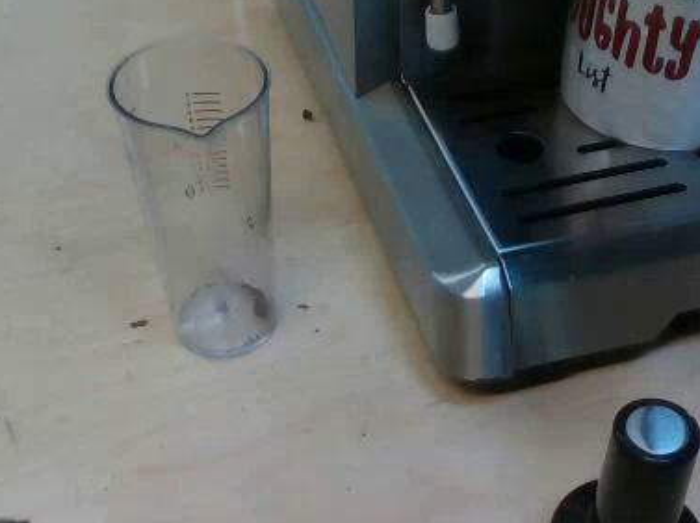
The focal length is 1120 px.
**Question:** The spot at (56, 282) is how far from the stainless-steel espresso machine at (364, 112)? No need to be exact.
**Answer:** 15 centimetres

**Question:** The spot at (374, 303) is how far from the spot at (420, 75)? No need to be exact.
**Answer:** 10 centimetres

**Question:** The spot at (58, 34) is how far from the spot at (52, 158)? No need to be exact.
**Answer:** 11 centimetres

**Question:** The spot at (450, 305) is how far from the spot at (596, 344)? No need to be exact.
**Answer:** 6 centimetres

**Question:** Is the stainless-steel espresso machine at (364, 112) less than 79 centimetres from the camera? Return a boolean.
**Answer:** True

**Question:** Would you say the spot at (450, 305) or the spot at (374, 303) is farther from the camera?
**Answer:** The spot at (374, 303)

